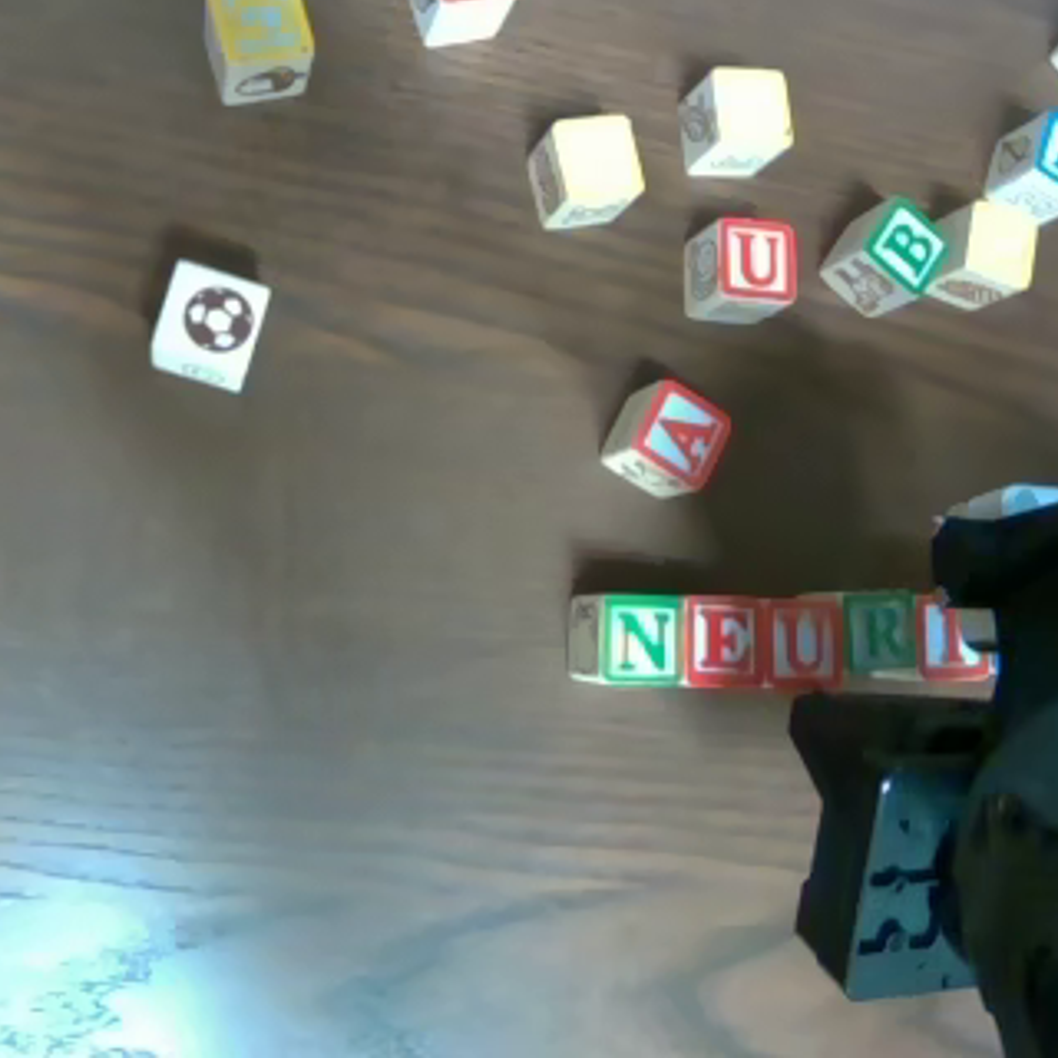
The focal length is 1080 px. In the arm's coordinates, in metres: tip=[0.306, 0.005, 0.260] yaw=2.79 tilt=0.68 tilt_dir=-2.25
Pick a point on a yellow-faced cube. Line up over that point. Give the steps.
Yellow-faced cube: pixel (259, 38)
Where the gripper would land: (231, 709)
Gap right in the picture ≈ -0.004 m
Gap up in the picture ≈ 0.219 m
Picture right, in the arm's axes = (cos(yaw), sin(yaw)) = (cos(2.79), sin(2.79)) = (-0.939, 0.344)
Picture up, in the arm's axes = (-sin(yaw), cos(yaw)) = (-0.344, -0.939)
Move = gap right × picture right + gap up × picture up = -0.004 × (-0.939, 0.344) + 0.219 × (-0.344, -0.939) = (-0.072, -0.207) m
Goal = tip + move = (0.306, 0.005) + (-0.072, -0.207) = (0.234, -0.202) m
Length of the move = √((-0.072)² + (-0.207)²) = 0.219 m
Lined up before the move (within 0.02 m)? 0.219 ≥ 0.02, so no
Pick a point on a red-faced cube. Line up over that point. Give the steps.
Red-faced cube: pixel (745, 249)
Where the gripper would land: (231, 709)
Gap right in the picture ≈ 0.173 m
Gap up in the picture ≈ 0.165 m
Picture right, in the arm's axes = (cos(yaw), sin(yaw)) = (cos(2.79), sin(2.79)) = (-0.939, 0.344)
Picture up, in the arm's axes = (-sin(yaw), cos(yaw)) = (-0.344, -0.939)
Move = gap right × picture right + gap up × picture up = 0.173 × (-0.939, 0.344) + 0.165 × (-0.344, -0.939) = (-0.219, -0.095) m
Goal = tip + move = (0.306, 0.005) + (-0.219, -0.095) = (0.087, -0.090) m
Length of the move = √((-0.219)² + (-0.095)²) = 0.239 m
Lined up before the move (within 0.02 m)? 0.239 ≥ 0.02, so no
